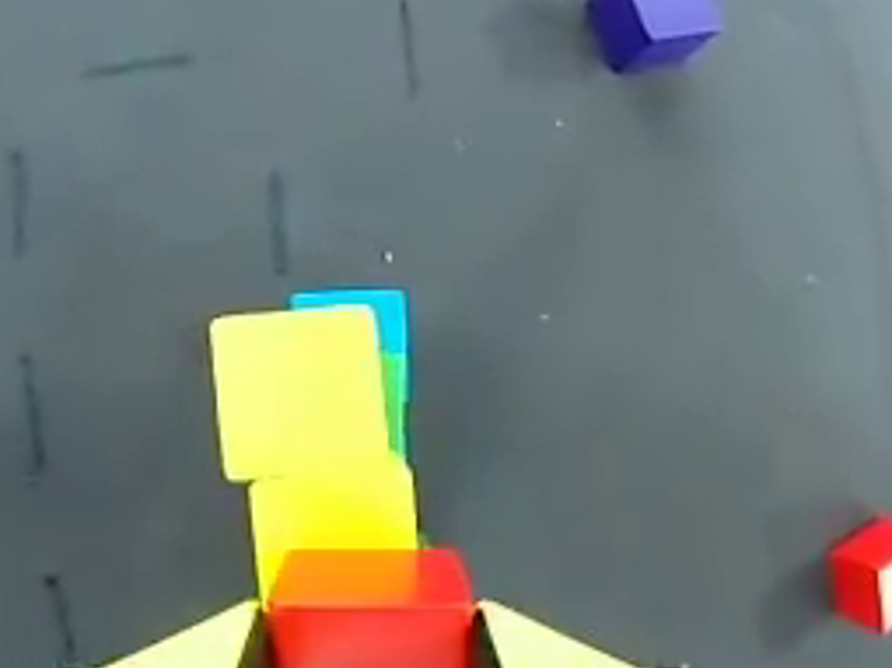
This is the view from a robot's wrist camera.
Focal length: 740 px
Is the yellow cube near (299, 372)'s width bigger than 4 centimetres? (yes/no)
no
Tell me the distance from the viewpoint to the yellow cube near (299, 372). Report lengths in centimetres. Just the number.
13.3
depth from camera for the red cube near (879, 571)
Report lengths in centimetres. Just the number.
20.2
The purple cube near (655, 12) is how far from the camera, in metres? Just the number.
0.202
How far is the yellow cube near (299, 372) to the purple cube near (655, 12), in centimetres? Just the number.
16.4
